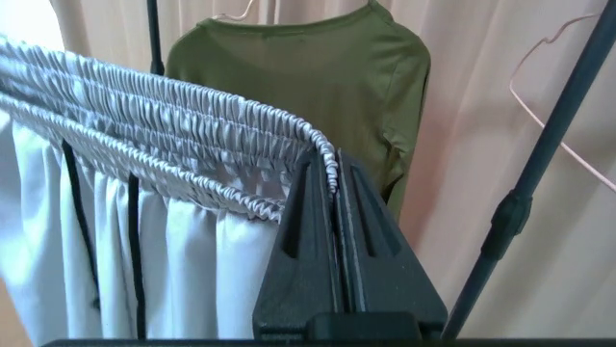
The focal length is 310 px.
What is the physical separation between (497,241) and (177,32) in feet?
3.023

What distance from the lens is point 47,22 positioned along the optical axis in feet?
3.446

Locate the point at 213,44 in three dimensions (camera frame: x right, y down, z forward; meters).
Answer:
(-0.127, -0.178, 0.430)

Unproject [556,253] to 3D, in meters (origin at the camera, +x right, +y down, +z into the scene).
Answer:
(0.546, 0.173, 0.670)

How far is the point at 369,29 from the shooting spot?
19.54 inches

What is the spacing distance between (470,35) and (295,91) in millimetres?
355

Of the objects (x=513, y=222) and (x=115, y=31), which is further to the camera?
(x=115, y=31)

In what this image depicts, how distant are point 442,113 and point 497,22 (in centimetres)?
18.9

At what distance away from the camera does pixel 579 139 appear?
57.2 centimetres

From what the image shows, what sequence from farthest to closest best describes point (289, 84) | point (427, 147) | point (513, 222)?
point (427, 147) > point (289, 84) > point (513, 222)

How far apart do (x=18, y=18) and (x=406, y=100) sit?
54.27 inches

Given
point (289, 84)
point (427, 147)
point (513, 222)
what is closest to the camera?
point (513, 222)

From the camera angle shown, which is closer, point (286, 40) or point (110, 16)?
point (286, 40)

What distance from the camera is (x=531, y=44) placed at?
54.7 centimetres

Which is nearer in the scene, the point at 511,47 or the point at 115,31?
the point at 511,47

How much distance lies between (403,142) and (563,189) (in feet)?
1.192

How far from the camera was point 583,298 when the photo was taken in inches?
26.77

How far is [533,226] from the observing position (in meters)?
0.672

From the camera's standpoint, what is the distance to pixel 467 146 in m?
0.674

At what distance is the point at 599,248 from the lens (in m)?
0.625

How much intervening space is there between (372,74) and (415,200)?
38.6 cm

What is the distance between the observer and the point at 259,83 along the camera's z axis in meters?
0.486

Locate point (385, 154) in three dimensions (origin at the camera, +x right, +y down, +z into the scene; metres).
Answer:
(0.144, -0.033, 0.562)
